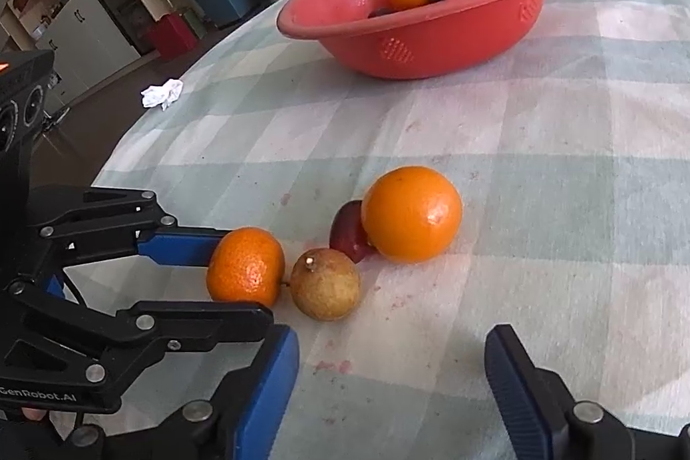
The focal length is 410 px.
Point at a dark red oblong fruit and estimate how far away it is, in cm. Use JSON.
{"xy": [348, 237], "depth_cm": 16.2}
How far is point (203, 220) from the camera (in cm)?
22.9
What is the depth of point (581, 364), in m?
0.112
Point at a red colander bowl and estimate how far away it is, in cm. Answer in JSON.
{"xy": [466, 29], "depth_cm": 18.3}
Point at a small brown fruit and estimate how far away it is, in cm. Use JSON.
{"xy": [326, 282], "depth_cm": 14.0}
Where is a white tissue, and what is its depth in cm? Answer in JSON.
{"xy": [167, 92], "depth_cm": 36.9}
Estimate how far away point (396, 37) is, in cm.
18.8
